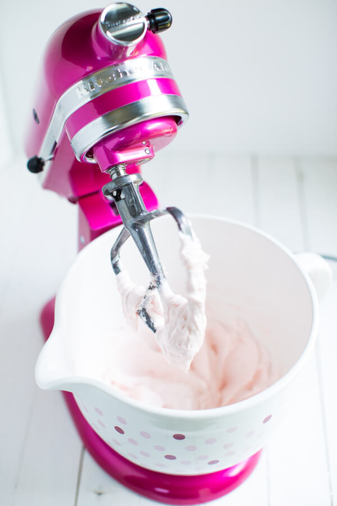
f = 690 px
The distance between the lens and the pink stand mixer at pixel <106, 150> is 561 mm.
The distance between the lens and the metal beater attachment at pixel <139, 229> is 554 mm.
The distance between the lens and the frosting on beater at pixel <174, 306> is 558 mm.
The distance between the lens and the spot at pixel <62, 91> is 581 mm.
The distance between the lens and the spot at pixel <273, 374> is 716 mm.
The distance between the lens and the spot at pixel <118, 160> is 561 mm.
